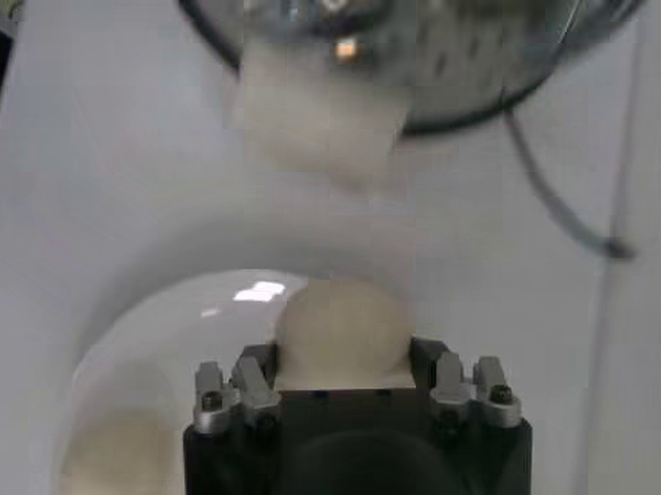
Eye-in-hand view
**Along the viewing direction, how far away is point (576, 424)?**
approximately 42.8 cm

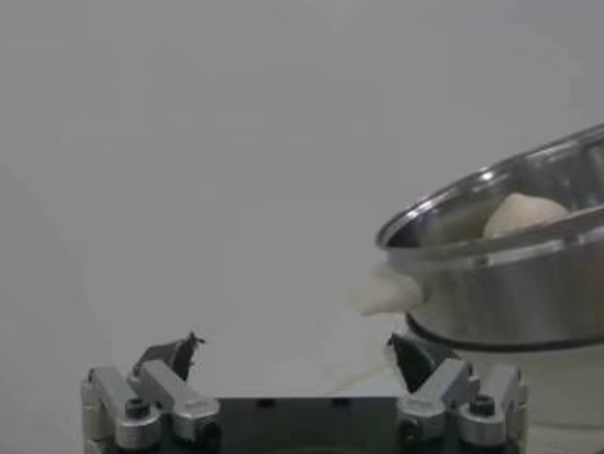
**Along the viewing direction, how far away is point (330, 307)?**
approximately 69.5 cm

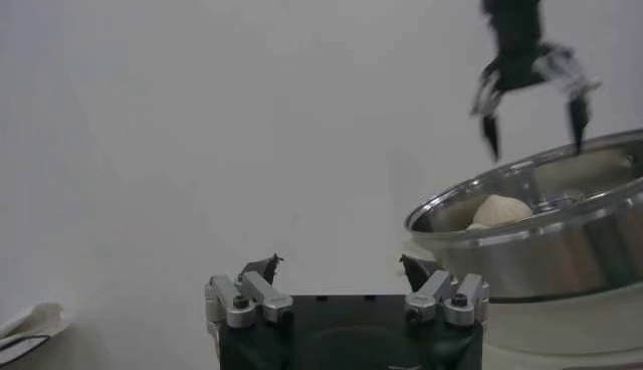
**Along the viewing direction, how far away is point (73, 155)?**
approximately 60.8 cm

